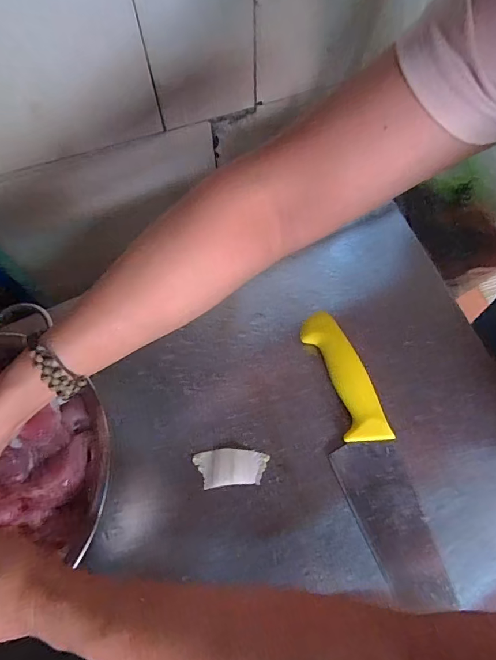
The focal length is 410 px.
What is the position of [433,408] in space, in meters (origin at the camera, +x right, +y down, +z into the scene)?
(0.169, 0.071, 0.370)

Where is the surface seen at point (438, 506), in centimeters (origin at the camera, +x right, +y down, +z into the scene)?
(16.0, 14.8, 34.0)

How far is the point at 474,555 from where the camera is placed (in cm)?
32.7

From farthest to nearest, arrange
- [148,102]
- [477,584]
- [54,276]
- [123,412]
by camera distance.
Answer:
[54,276], [148,102], [123,412], [477,584]

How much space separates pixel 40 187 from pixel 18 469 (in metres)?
0.40

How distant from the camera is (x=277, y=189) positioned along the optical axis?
239 millimetres

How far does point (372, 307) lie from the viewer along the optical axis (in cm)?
40.6

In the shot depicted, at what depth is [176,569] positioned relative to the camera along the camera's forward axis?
35.1 centimetres

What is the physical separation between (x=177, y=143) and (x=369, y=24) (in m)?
0.29

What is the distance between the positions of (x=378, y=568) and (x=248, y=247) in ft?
0.92

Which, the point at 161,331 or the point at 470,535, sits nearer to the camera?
the point at 161,331

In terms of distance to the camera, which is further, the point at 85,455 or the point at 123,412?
the point at 123,412

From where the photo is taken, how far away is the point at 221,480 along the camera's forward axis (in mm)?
370

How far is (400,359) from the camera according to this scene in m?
0.39

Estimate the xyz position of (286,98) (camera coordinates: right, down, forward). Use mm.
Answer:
(55, -327, 572)

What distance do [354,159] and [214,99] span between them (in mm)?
402

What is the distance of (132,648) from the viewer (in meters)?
0.20

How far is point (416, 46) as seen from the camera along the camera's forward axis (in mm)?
192

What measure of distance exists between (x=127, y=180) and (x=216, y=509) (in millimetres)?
481

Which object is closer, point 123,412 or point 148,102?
point 123,412

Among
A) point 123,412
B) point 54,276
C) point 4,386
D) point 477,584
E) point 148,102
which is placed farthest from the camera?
point 54,276

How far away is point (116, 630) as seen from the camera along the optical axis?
0.21m

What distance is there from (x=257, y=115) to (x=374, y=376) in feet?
1.37
